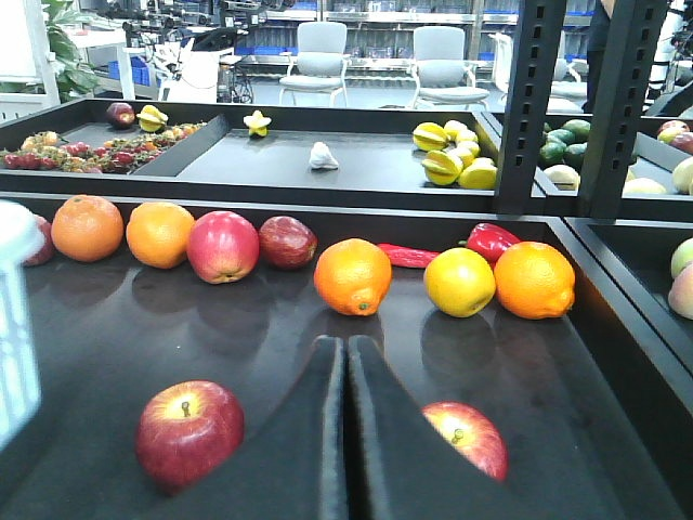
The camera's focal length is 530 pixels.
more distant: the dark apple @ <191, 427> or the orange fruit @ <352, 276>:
the orange fruit
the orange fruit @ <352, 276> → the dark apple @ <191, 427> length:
26.0 centimeters
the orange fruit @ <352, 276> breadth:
8.9 centimeters
